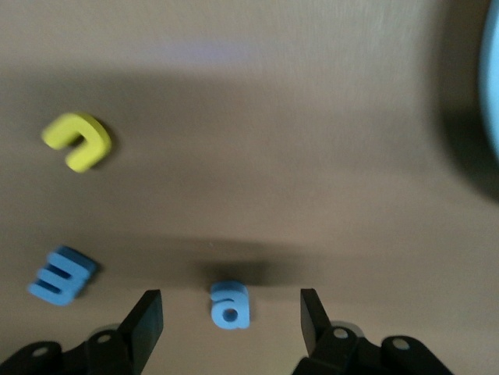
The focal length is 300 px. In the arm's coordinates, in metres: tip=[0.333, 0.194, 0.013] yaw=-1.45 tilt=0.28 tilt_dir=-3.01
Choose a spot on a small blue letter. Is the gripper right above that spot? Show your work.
Small blue letter: pixel (230, 304)
Spot straight below the gripper: (232, 273)
Error right in the image ~ -0.001 m
Error up in the image ~ -0.018 m
Image right, in the arm's axes = (cos(yaw), sin(yaw)) = (cos(-1.45), sin(-1.45)) = (0.121, -0.993)
Image up, in the arm's axes = (-sin(yaw), cos(yaw)) = (0.993, 0.121)
Move = error right * image right + error up * image up = -0.001 * (0.121, -0.993) + (-0.018) * (0.993, 0.121) = (-0.018, -0.001) m
New position = tip + move = (0.333, 0.194) + (-0.018, -0.001) = (0.315, 0.193) m
Distance to move = sqrt((-0.018)**2 + (-0.001)**2) = 0.018 m
Lined up (within 0.02 m)? 0.018 < 0.02, so yes
